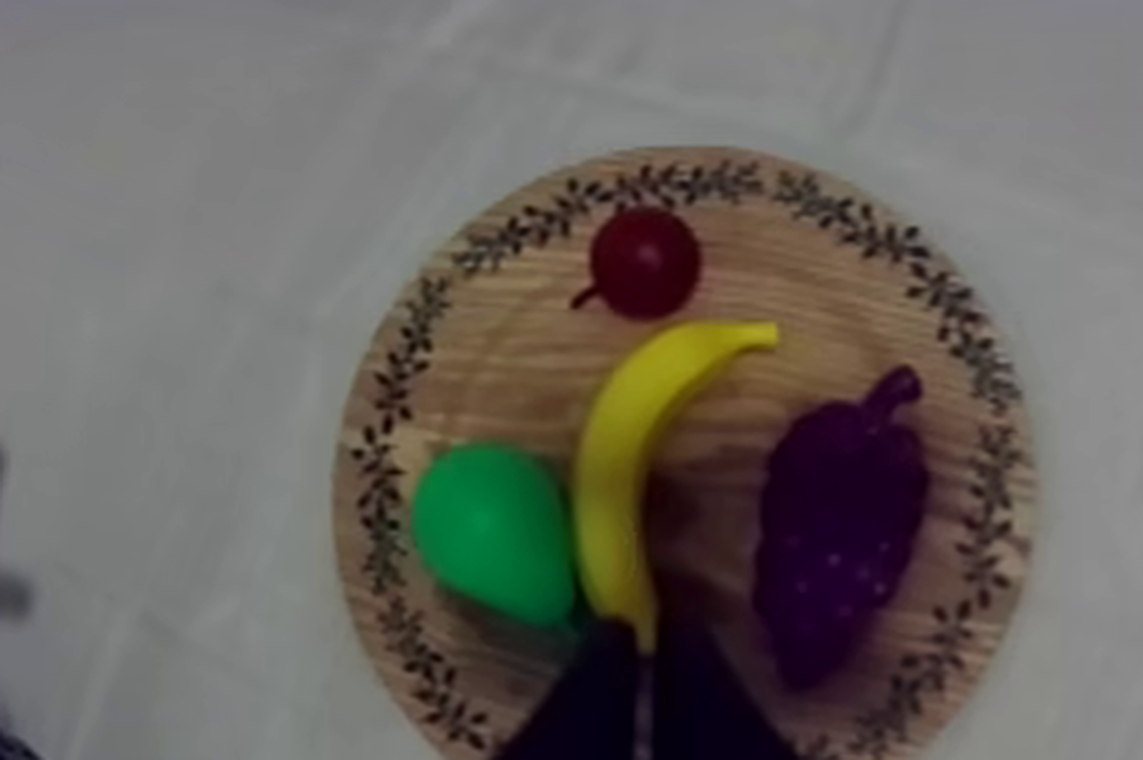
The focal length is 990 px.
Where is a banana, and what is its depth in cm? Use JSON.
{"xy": [627, 467], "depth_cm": 39.3}
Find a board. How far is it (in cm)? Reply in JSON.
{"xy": [946, 366], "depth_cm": 41.2}
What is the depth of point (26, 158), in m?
0.508
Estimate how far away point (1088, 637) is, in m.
0.394
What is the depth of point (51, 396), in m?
0.471
